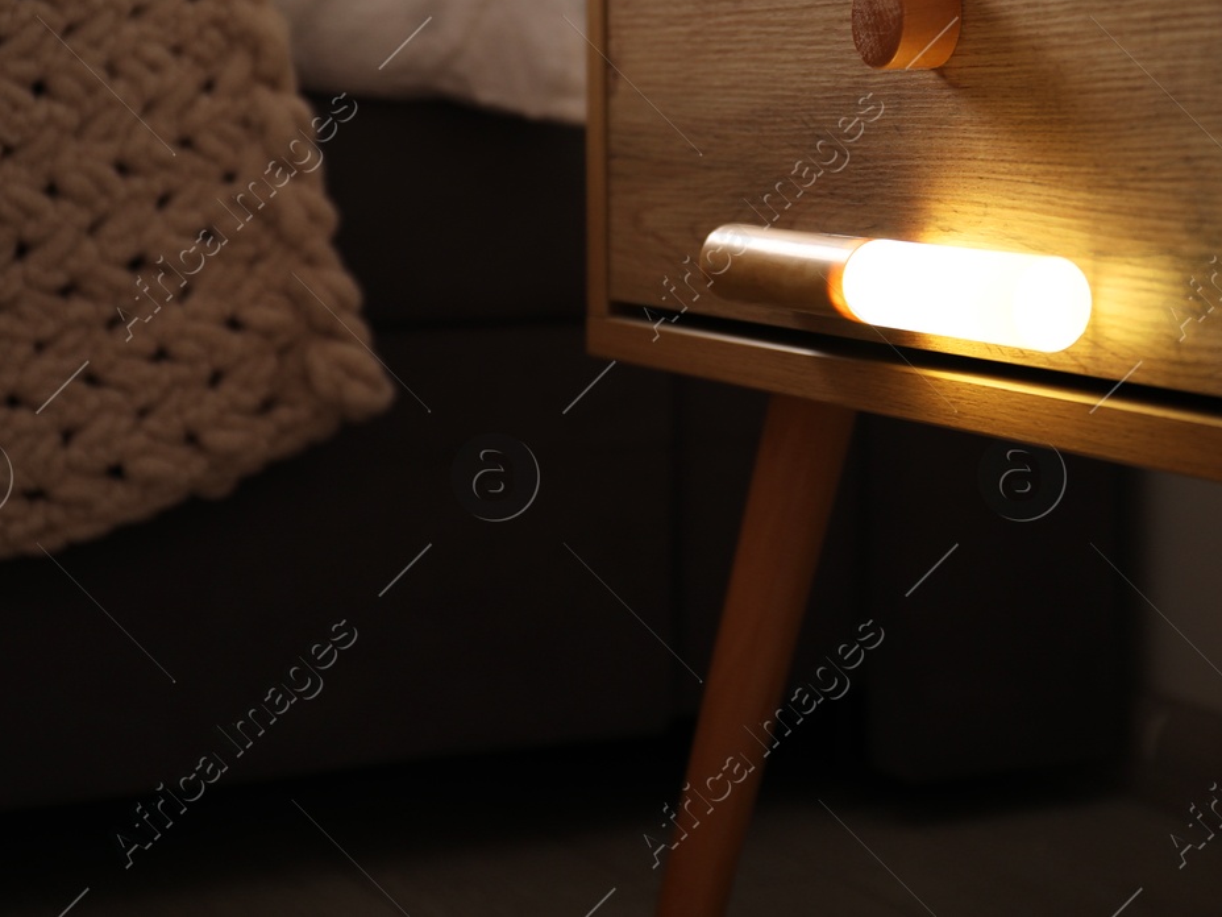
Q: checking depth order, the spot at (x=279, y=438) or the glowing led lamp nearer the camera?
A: The glowing led lamp.
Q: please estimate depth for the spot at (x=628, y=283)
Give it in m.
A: 1.27 m.
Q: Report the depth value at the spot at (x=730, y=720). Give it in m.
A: 1.26 m.
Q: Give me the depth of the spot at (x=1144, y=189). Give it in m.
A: 1.00 m.
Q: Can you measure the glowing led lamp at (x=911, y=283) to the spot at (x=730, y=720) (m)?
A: 0.33 m.
